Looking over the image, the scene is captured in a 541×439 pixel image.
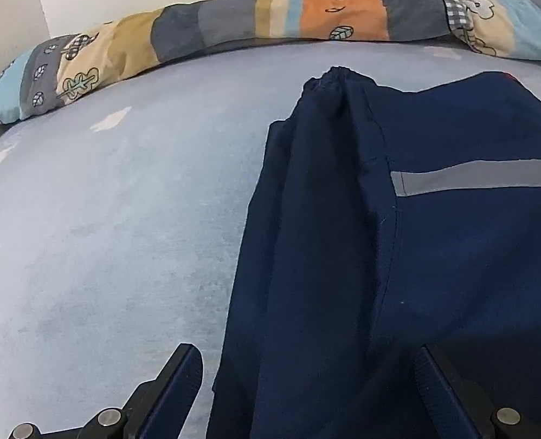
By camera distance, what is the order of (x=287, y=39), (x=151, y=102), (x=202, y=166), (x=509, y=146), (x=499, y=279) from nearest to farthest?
1. (x=499, y=279)
2. (x=509, y=146)
3. (x=202, y=166)
4. (x=151, y=102)
5. (x=287, y=39)

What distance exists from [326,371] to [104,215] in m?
0.23

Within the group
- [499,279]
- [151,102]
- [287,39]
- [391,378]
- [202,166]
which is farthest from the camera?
[287,39]

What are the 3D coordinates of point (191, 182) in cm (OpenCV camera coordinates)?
(-6.6, -3.2, 27.5)

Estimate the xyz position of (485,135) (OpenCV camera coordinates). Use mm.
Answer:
(151, -66, 200)

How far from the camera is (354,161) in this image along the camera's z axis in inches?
7.91

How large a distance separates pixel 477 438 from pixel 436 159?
0.561ft

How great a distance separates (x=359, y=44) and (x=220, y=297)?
0.59 metres

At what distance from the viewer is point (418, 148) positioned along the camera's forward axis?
196mm

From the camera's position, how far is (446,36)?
535 mm

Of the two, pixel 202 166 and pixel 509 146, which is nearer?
pixel 509 146

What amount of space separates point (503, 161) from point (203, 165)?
0.783 feet

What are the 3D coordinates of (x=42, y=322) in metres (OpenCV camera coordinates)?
(-0.164, 0.065, 0.187)

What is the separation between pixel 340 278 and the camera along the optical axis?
5.38 inches

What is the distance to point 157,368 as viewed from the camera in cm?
15.3

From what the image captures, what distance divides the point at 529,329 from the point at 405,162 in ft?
0.40

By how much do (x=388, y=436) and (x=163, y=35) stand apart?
0.74 metres

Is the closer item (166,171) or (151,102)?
(166,171)

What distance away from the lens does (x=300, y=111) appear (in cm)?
23.0

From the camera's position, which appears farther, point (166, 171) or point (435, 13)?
point (435, 13)

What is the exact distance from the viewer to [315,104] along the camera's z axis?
232 mm

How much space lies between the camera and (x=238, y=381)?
11.8cm

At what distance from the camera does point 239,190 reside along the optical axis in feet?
0.83
